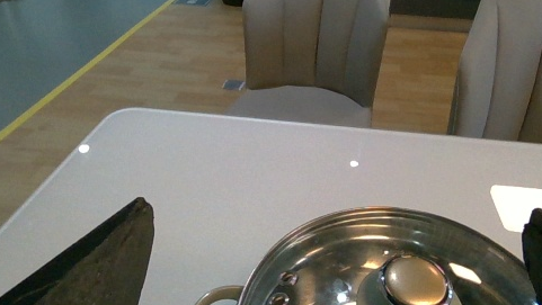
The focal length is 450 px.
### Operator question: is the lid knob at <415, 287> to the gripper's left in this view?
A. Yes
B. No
B.

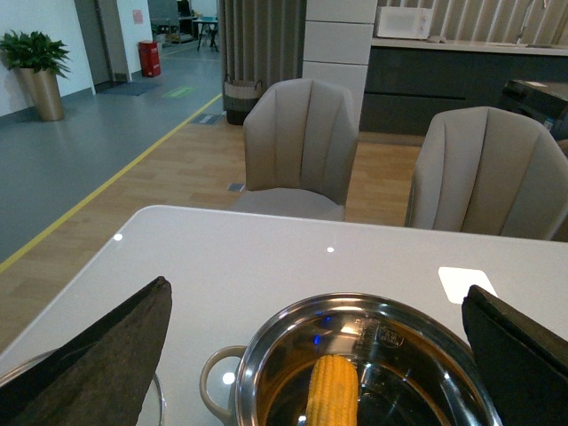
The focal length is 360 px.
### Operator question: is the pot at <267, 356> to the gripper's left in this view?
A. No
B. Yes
B.

